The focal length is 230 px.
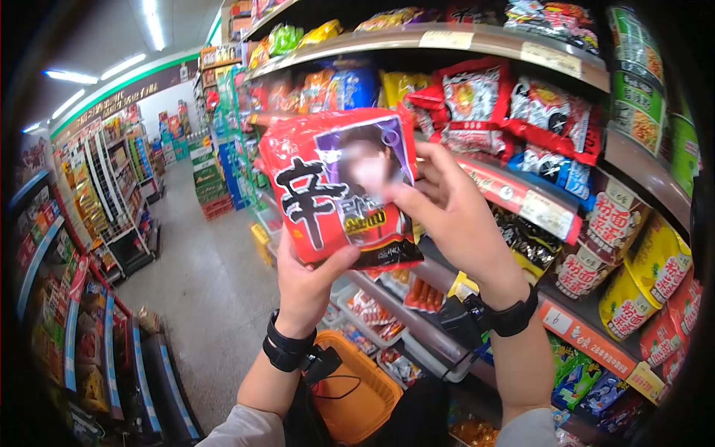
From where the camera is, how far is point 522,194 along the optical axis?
25.4 cm

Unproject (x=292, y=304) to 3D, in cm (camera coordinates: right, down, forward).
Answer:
(-7.0, 8.0, 22.3)

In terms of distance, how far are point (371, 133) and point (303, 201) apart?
0.271ft

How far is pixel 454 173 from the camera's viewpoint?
17.8 centimetres

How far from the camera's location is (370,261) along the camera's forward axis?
24.6cm

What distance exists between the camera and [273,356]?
24.7cm

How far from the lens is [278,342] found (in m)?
0.24

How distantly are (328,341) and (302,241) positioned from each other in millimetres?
799

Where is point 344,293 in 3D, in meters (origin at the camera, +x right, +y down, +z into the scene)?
(-0.055, 0.235, 0.791)

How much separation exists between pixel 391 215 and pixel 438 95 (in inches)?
9.54

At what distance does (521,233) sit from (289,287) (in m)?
0.37

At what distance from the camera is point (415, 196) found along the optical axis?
0.594ft

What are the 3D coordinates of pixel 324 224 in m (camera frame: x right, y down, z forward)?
(-0.032, -0.003, 0.205)

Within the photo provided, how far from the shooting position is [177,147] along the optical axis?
4.27m

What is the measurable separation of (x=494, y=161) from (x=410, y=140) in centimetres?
18.3

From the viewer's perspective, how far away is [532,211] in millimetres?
243

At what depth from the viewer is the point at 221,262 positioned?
5.004 ft
